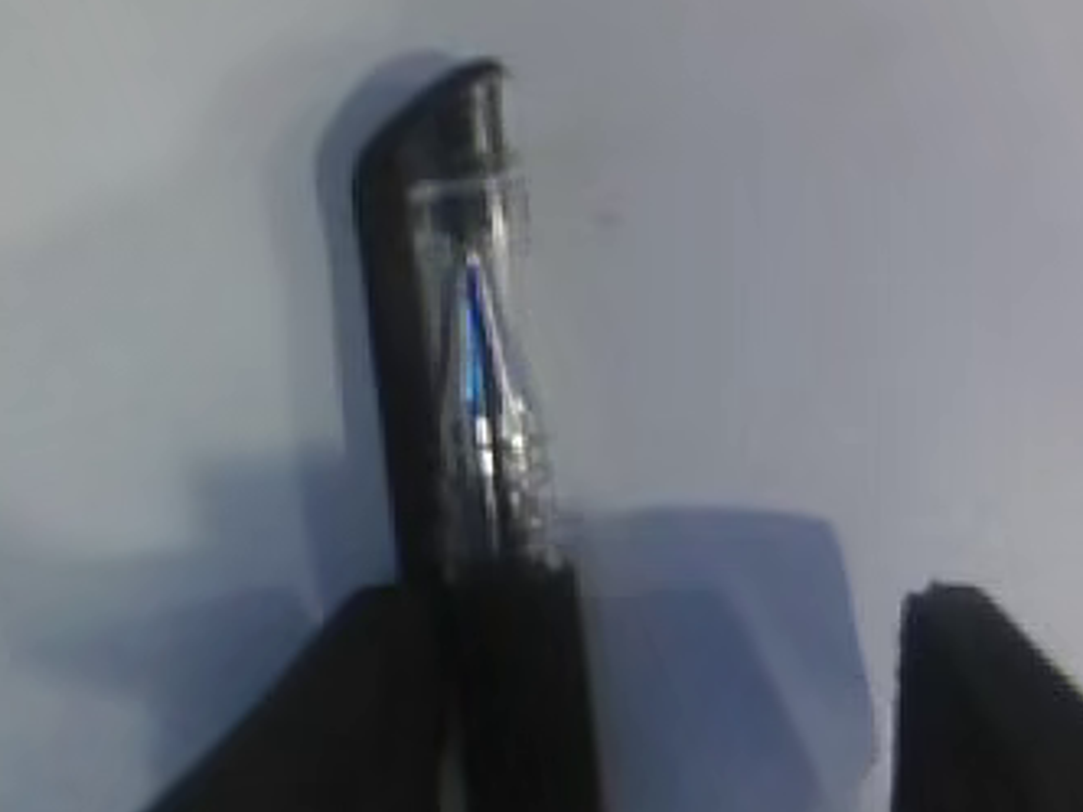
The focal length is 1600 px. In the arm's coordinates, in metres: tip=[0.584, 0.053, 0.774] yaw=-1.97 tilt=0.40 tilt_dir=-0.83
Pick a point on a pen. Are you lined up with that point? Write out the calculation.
Pen: pixel (490, 536)
Going straight down, the gripper lands at: (661, 693)
Gap right in the picture: about -0.013 m
Gap up in the picture: about 0.014 m
Picture right, in the arm's axes = (cos(yaw), sin(yaw)) = (cos(-1.97), sin(-1.97)) = (-0.389, -0.921)
Picture up, in the arm's axes = (-sin(yaw), cos(yaw)) = (0.921, -0.389)
Move = gap right * picture right + gap up * picture up = -0.013 * (-0.389, -0.921) + 0.014 * (0.921, -0.389) = (0.018, 0.007) m
Target = tip + move = (0.584, 0.053) + (0.018, 0.007) = (0.602, 0.060) m
Distance to move = sqrt(0.018^2 + 0.007^2) = 0.019 m
Lined up (within 0.02 m)? 0.019 < 0.02, so yes
